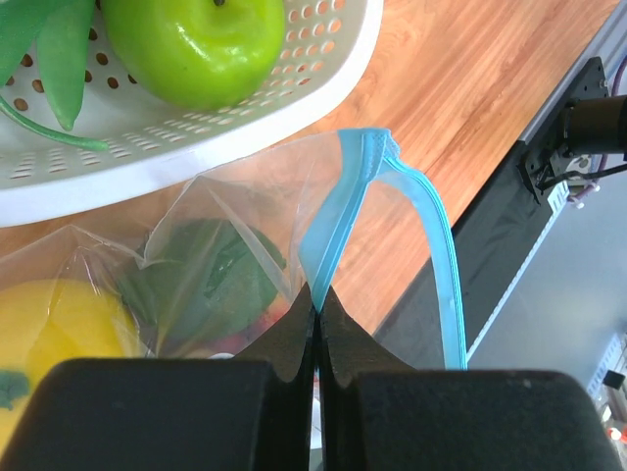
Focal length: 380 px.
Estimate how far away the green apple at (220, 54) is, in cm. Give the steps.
Real span ~ 7.0 cm
Edge pixels: (118, 54), (277, 54)
Span in the image = 277 - 118 = 159 px
Depth = focal length * real span / span in the image = 380 * 7.0 / 159 = 16.7 cm
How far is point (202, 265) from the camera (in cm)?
25.3
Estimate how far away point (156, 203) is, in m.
0.227
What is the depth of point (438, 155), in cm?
35.1
